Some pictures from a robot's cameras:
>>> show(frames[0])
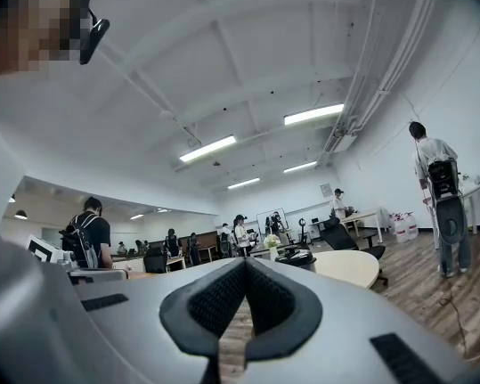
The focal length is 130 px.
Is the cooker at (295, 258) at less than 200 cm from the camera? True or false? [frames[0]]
True
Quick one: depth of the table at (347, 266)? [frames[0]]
75 cm
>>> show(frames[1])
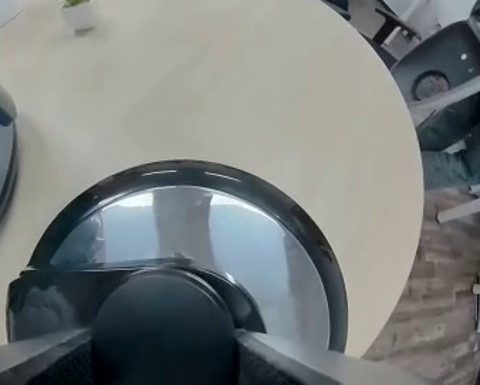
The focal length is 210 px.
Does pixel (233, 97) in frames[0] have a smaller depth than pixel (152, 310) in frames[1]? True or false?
False
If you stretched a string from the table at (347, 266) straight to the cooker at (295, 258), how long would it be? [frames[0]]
48 cm
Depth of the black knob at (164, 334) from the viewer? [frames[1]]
8 cm
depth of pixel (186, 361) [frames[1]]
8 cm
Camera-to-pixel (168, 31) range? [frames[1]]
27 cm
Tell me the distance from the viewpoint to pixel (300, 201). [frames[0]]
554 cm
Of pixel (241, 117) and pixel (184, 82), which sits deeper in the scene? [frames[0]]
Pixel (241, 117)
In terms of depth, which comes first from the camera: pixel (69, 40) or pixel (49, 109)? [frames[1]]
Pixel (49, 109)
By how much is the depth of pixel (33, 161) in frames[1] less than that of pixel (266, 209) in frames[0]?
572 cm
